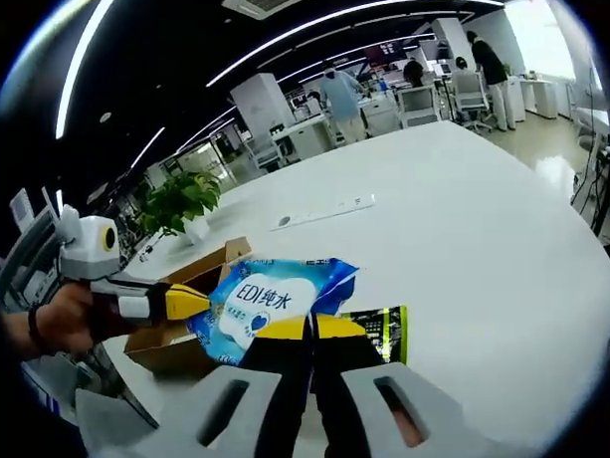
1. In the actual world, point [329, 109] is how far from point [309, 296], in centimeters? No need to be exact. Tell me briefly.
About 274cm, straight-line.
2. Straight-line distance, point [306, 300] to point [246, 176], in centimeters? No need to be exact. Tell me briefly.
Close to 489cm.
3. Guess how far point [413, 242] is from the lens. [centimeters] No need to be exact. Answer in a sentence.
That's 32cm.
